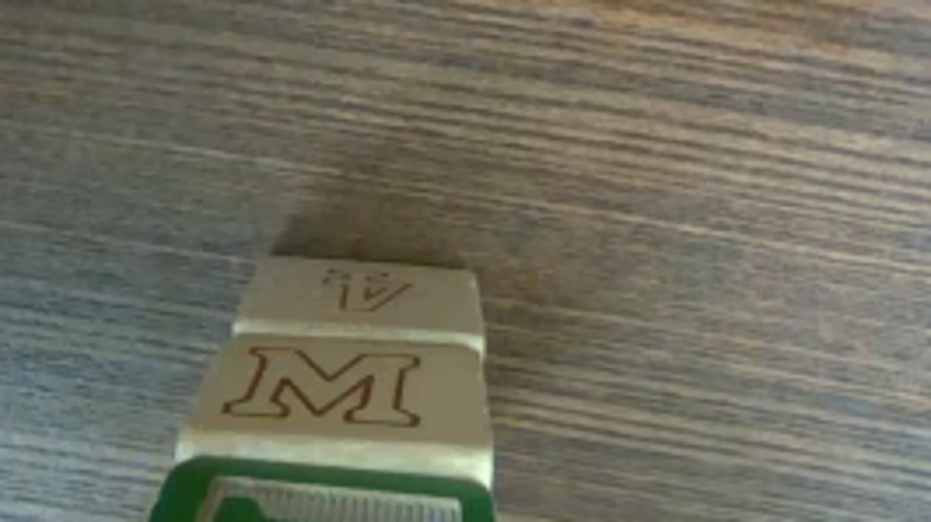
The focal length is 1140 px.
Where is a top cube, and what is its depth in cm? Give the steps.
Location: (309, 296)
Edges: (245, 294), (479, 311)
Apparent size = √((479 - 245)² + (311 - 294)²) = 235 px
True size ≈ 2.9 cm
Depth = focal length · true size / apparent size = 1140 · 2.9 / 235 = 14.1 cm
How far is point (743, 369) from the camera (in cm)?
16.2
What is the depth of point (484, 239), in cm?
16.1
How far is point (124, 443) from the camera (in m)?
0.18
